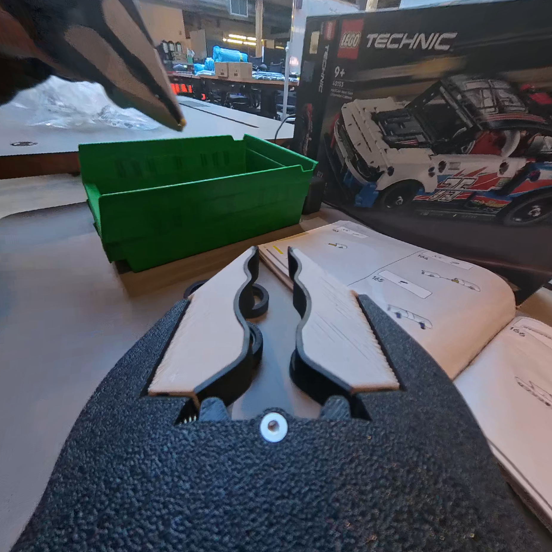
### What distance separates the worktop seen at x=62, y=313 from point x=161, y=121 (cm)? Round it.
22cm

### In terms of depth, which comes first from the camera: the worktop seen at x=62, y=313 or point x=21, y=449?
Point x=21, y=449

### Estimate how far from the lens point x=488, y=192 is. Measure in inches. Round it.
11in

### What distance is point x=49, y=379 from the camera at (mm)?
192mm

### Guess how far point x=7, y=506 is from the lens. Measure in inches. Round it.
5in

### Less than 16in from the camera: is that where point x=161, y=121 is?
Yep

